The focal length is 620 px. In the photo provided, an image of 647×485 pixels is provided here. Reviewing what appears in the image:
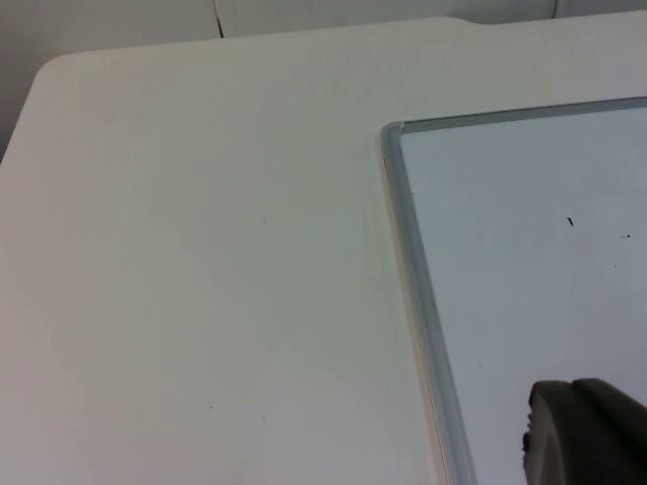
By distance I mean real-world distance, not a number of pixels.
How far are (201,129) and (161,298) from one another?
0.208 meters

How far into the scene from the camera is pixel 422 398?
0.408 m

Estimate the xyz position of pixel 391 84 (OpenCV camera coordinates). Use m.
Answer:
(0.067, -0.177, 0.649)

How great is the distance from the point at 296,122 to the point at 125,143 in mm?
167

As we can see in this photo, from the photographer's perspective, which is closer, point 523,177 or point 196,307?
point 196,307

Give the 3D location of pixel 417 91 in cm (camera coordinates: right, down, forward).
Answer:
(9.2, -16.6, 63.7)

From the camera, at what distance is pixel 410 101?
627 millimetres

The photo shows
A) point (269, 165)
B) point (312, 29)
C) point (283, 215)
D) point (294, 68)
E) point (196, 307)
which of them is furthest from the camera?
point (312, 29)

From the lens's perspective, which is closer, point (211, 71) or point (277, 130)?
point (277, 130)

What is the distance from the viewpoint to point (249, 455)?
1.278ft

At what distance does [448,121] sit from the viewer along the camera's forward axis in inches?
23.42

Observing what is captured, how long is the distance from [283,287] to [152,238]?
12.5cm

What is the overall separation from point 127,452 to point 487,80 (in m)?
0.489

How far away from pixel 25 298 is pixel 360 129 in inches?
12.94

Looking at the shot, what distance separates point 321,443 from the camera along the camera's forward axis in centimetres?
39.2

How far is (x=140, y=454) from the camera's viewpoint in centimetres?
39.4

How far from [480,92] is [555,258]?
0.742ft

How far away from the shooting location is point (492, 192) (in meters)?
0.528

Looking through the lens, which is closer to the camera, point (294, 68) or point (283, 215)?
point (283, 215)

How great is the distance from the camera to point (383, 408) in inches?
15.96

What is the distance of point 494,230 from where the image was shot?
0.499 meters

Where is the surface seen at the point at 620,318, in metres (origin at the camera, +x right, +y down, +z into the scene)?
(0.205, 0.046, 0.437)

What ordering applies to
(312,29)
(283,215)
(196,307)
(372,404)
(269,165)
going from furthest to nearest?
(312,29) > (269,165) > (283,215) > (196,307) > (372,404)
